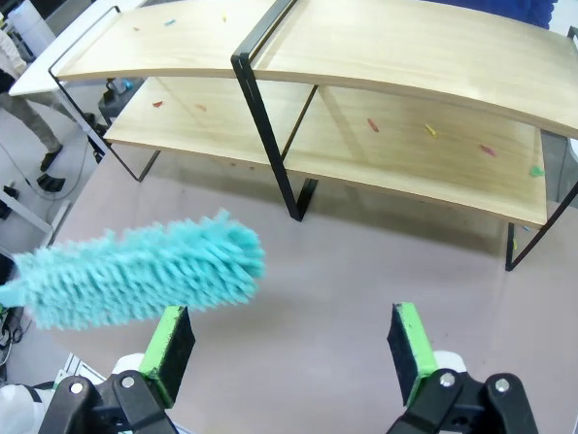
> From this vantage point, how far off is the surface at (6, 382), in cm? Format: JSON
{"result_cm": 149.2}
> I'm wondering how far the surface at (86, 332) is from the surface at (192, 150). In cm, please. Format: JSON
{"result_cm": 44.3}
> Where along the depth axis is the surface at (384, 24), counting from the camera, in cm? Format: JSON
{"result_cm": 36.1}
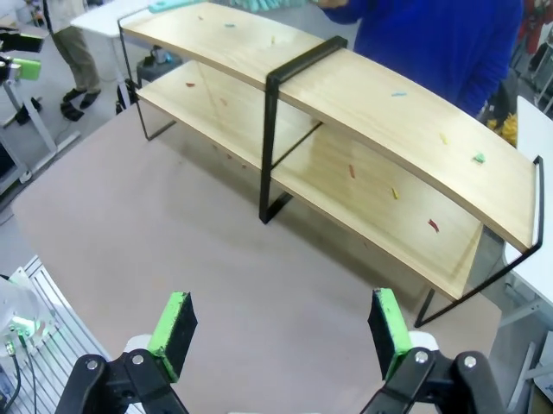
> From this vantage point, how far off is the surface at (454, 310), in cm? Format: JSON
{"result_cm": 59.1}
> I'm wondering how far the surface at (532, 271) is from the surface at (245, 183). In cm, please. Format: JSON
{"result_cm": 85.4}
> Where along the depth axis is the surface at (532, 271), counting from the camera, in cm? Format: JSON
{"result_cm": 67.4}
